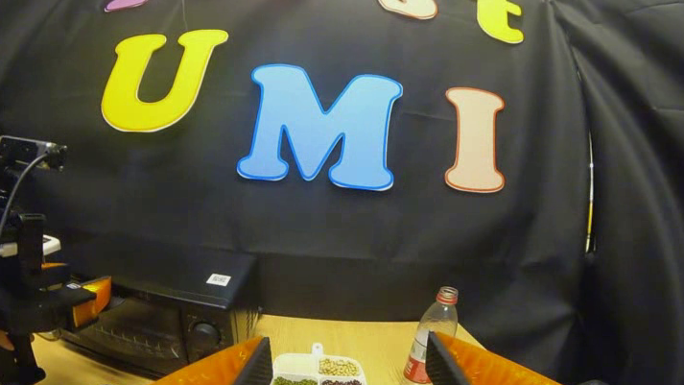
With the black oven at (159, 321) as zero, what's the depth of the divided food tray at (319, 381)? Roughly is fine.
Answer:
0.09 m.
Estimate, in the real 3D scene, the distance from the divided food tray at (319, 381) to the black oven at (159, 321). Roughly is fine.
Answer:
0.27 m.
How far off is the plastic bottle at (417, 369) from whoever took this picture? Roughly is fine.
Answer:
0.38 m.
From this vantage point, how far off is the spot at (516, 294)? Roughly is fine.
Answer:
0.72 m.
What's the distance from my viewpoint to the spot at (448, 228)? Roughly is fine.
Answer:
0.70 m.
Tell me which of the spot at (112, 242) and the spot at (330, 168) sits nearer to the lens.
Answer:
The spot at (112, 242).
I'm trying to figure out if the spot at (151, 343) or the spot at (549, 89) is closer to the camera. Which?
Answer:
The spot at (151, 343).
